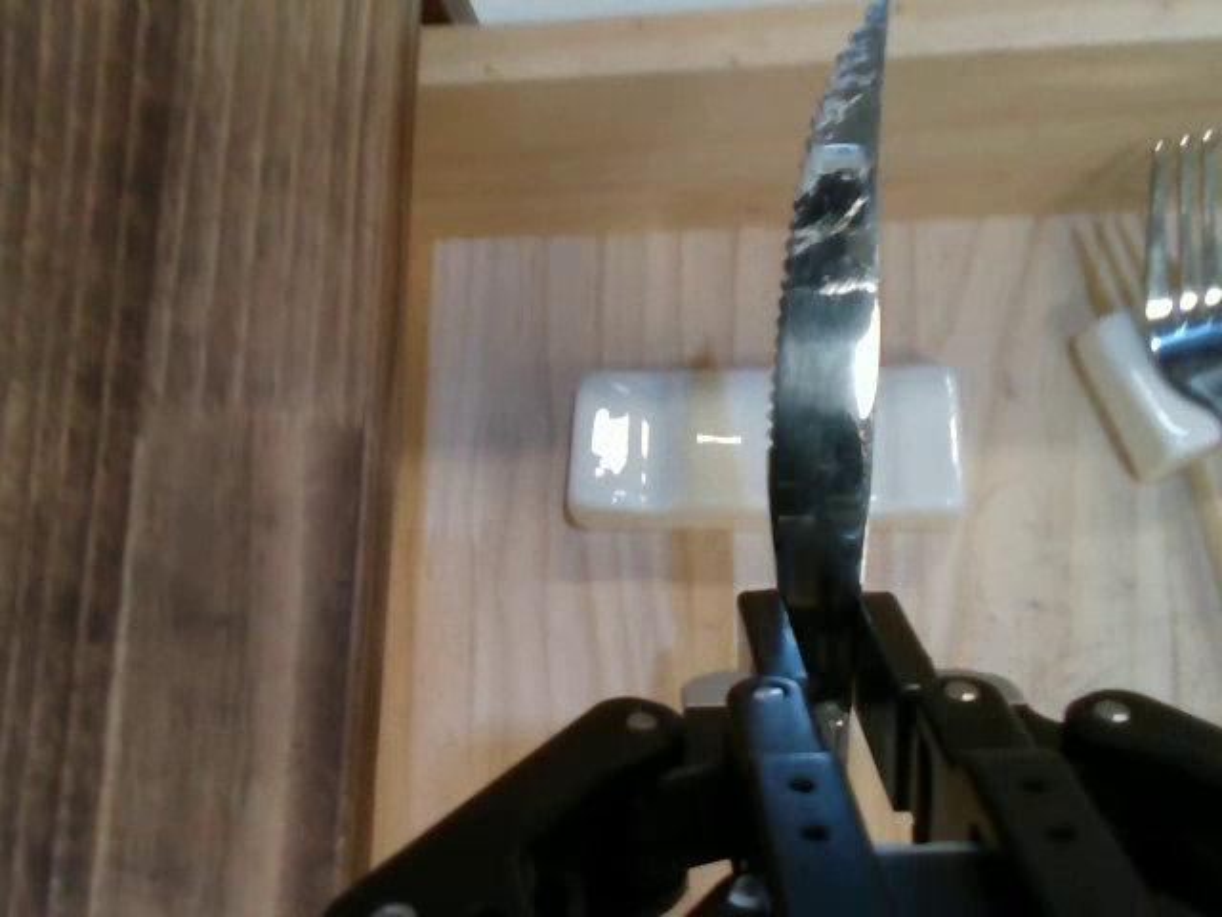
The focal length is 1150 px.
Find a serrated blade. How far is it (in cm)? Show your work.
Location: (825, 383)
Endpoints: (778, 343), (877, 350)
Size in the image = sqrt((877 - 778)^2 + (350 - 343)^2) = 99 px
Real size ≈ 1.3 cm
Depth = focal length * real size / size in the image = 1150 * 1.3 / 99 = 15.1 cm
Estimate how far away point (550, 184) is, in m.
0.320
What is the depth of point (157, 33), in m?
0.256
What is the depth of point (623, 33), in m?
0.273
